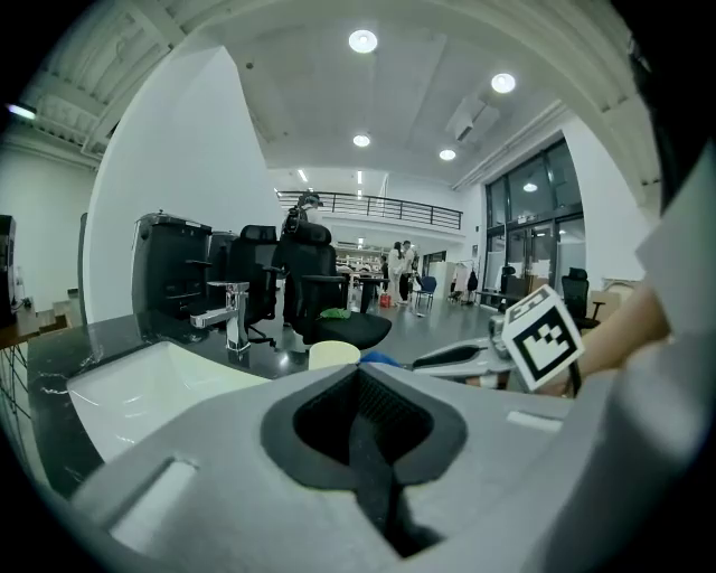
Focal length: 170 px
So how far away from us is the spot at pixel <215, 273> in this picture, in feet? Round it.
Looks like 5 ft.
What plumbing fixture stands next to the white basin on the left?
A shiny metal faucet stands next to the white basin.
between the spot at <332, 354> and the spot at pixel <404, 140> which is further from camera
Looks like the spot at pixel <404, 140>.
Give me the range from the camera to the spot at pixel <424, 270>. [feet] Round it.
Close to 25 ft.
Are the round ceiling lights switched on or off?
The round ceiling lights are switched on.
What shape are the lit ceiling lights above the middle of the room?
round
